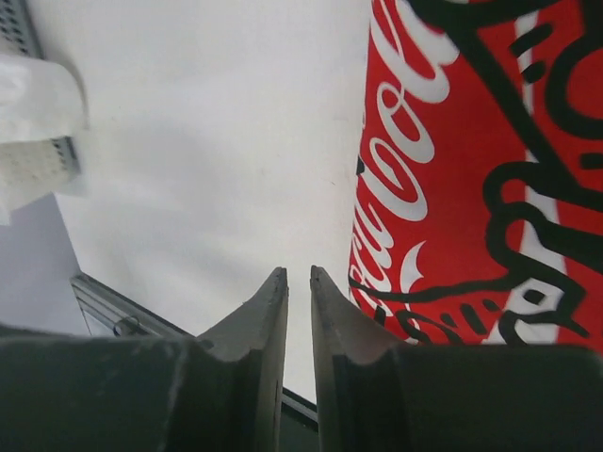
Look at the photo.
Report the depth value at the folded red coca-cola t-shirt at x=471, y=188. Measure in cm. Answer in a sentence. In camera coordinates, the folded red coca-cola t-shirt at x=471, y=188 has a depth of 15.3cm.
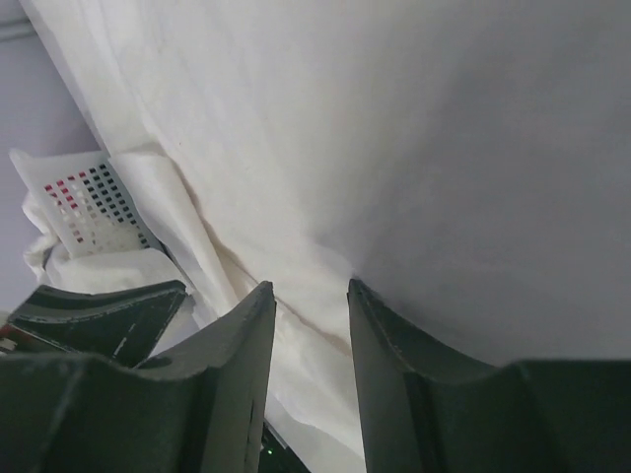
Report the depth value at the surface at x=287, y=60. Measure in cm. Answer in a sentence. In camera coordinates, the surface at x=287, y=60 has a depth of 11.2cm.
